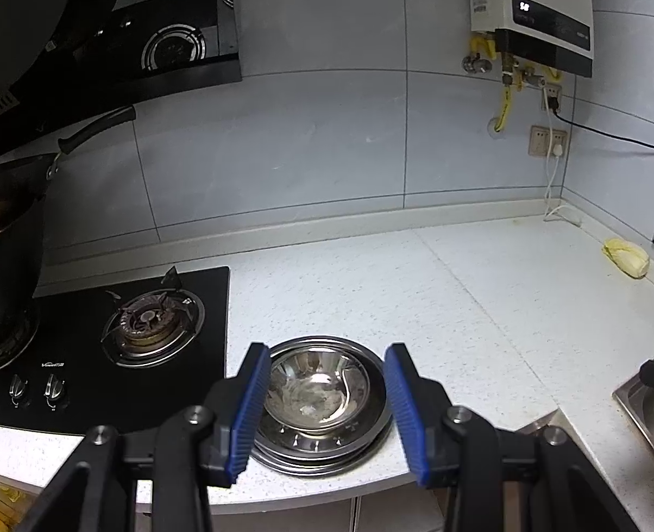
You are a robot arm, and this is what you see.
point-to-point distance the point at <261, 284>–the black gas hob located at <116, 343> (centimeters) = 27.2
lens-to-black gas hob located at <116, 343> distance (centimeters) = 43.7
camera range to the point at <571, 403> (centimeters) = 31.1
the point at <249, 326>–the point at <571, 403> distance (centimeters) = 47.0
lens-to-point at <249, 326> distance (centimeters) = 48.8
